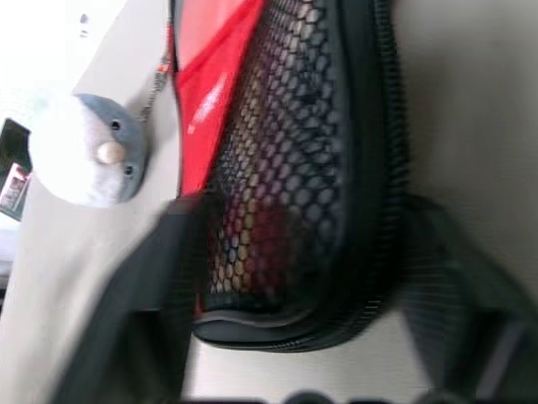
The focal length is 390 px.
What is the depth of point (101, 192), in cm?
25.7
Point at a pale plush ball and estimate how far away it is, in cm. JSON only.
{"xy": [87, 142], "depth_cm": 24.1}
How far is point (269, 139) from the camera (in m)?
0.106
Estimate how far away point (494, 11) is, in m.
0.100
